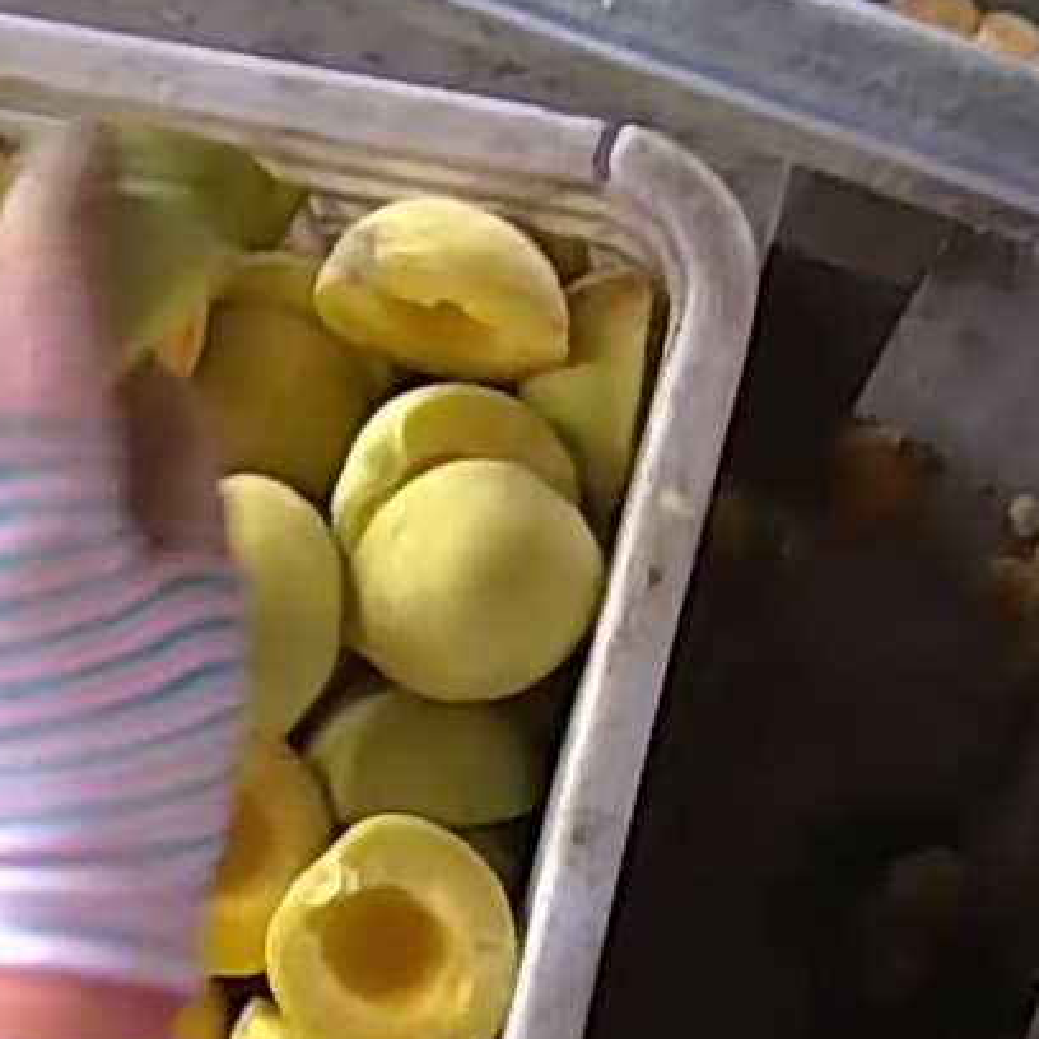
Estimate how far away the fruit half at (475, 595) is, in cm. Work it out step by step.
Edge pixels: (349, 581), (603, 581)
Actual size ≈ 6.2 cm
Apparent size = 603 - 349 = 254 px
Focal length ≈ 1910 px
Distance from the camera = focal length × actual size / apparent size = 1910 × 6.2 / 254 = 46.6 cm
